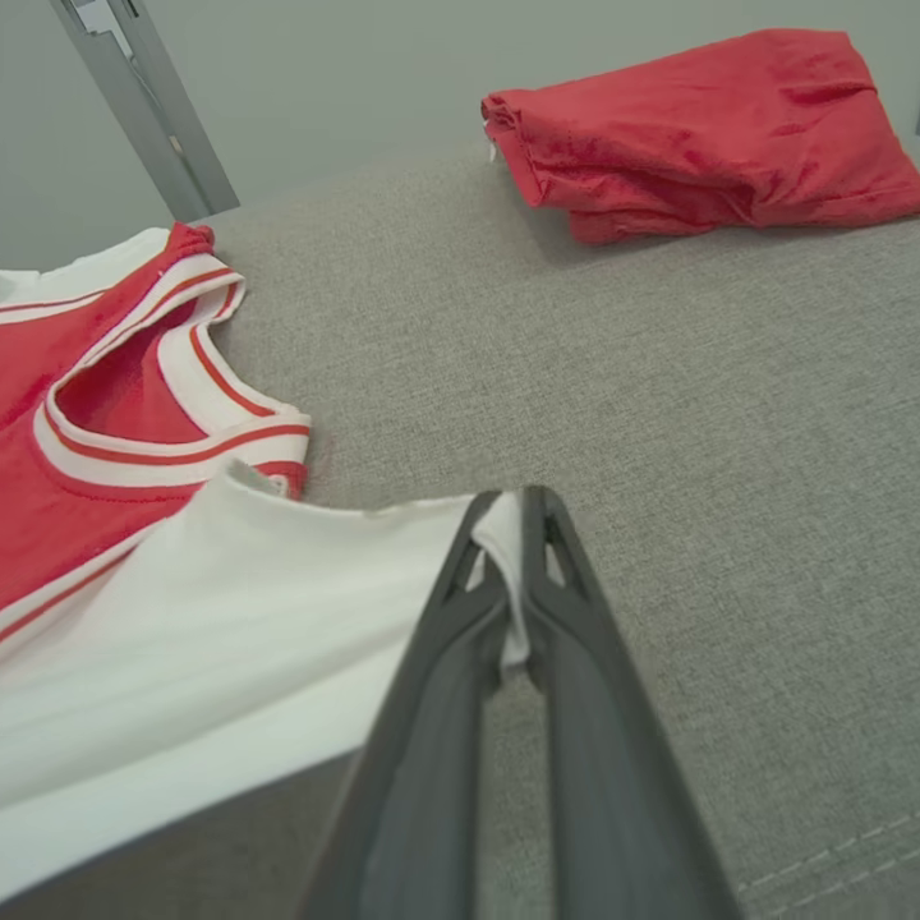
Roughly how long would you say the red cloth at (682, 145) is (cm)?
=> ~16 cm
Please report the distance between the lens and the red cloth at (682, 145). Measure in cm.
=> ~25 cm
